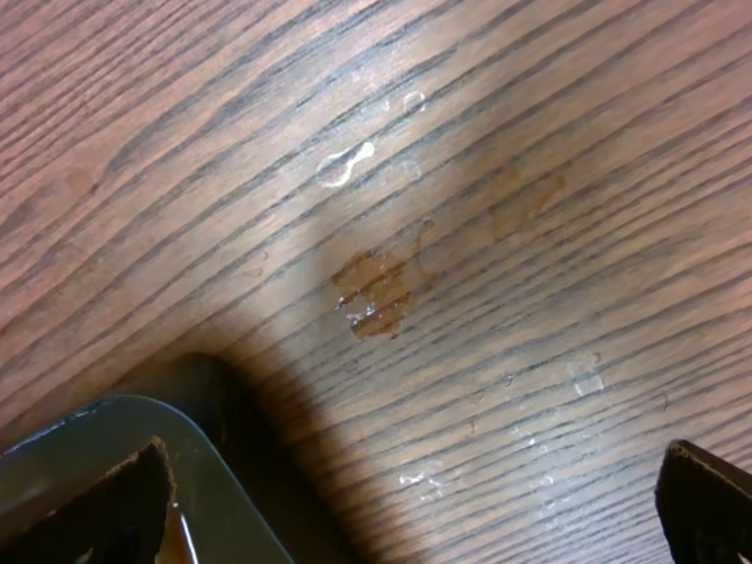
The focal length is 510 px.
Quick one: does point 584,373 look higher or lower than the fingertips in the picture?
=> Higher.
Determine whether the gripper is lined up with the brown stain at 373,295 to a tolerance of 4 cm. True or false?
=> True.
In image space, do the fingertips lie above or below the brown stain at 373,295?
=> Below.
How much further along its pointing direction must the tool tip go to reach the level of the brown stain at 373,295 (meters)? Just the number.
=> 0.09
